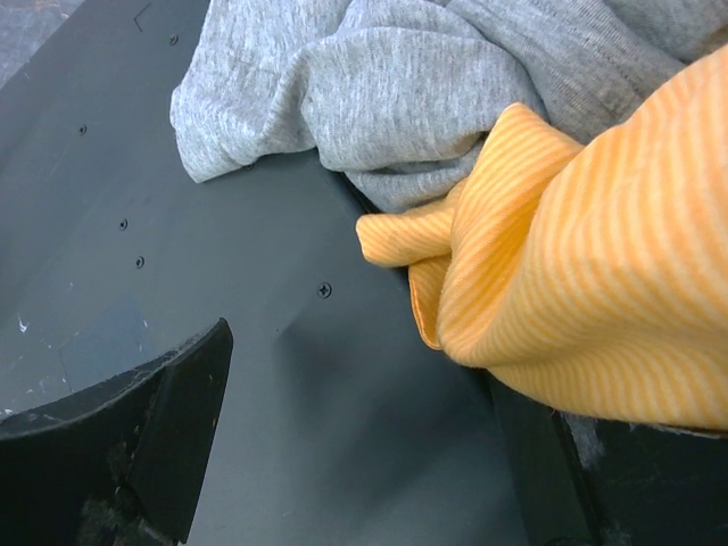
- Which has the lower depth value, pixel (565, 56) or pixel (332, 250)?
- Pixel (565, 56).
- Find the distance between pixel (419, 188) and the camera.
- Around 13.3 centimetres.
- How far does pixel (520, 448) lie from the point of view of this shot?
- Around 11.6 centimetres.
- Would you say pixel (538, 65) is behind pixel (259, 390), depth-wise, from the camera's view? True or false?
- False.
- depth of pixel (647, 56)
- Around 10.2 centimetres.
